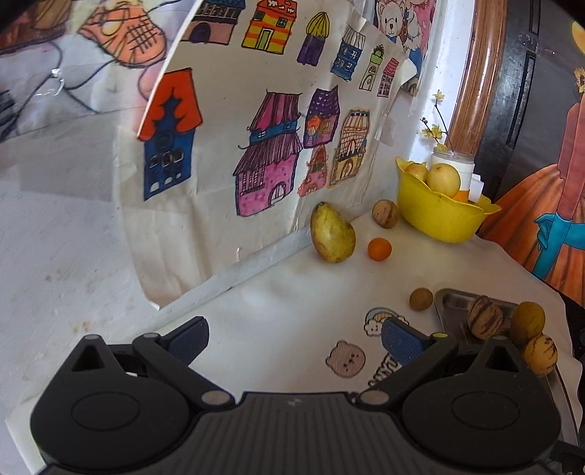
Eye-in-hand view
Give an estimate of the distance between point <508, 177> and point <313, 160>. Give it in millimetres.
That's roughly 682mm.
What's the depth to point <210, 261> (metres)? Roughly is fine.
Roughly 0.21m from the viewpoint.
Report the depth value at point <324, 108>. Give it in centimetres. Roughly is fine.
Approximately 23cm.
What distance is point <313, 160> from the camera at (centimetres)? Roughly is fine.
27cm from the camera.
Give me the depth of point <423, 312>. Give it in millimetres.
287mm from the camera.
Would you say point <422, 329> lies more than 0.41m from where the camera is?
No.
